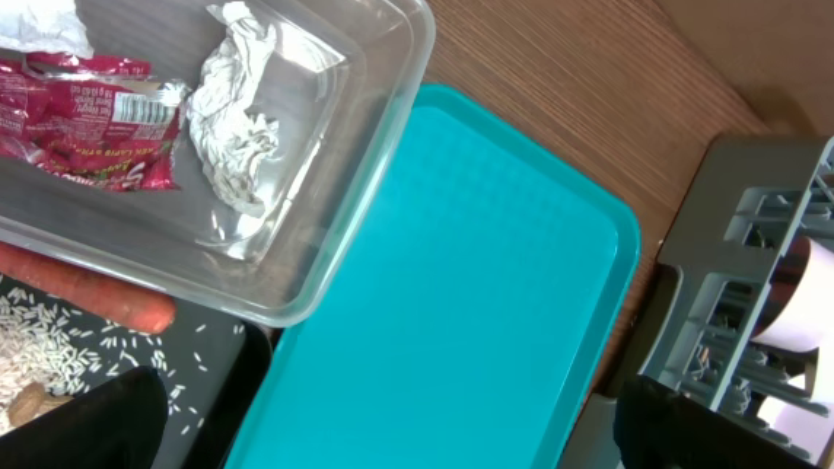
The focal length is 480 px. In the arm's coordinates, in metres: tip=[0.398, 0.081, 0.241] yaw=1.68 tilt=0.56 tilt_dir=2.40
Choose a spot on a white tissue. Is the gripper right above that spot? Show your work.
White tissue: pixel (234, 136)
Where the gripper would land: (232, 241)
Error right in the image ≈ -0.002 m
Error up in the image ≈ 0.068 m
Image right, in the arm's axes = (cos(yaw), sin(yaw)) = (cos(1.68), sin(1.68)) = (-0.109, 0.994)
Image up, in the arm's axes = (-sin(yaw), cos(yaw)) = (-0.994, -0.109)
Move = error right × image right + error up × image up = -0.002 × (-0.109, 0.994) + 0.068 × (-0.994, -0.109) = (-0.067, -0.009) m
Target = tip + move = (0.398, 0.081) + (-0.067, -0.009) = (0.331, 0.072) m
Length of the move = √((-0.067)² + (-0.009)²) = 0.068 m
Lined up (within 0.02 m)? 0.068 ≥ 0.02, so no
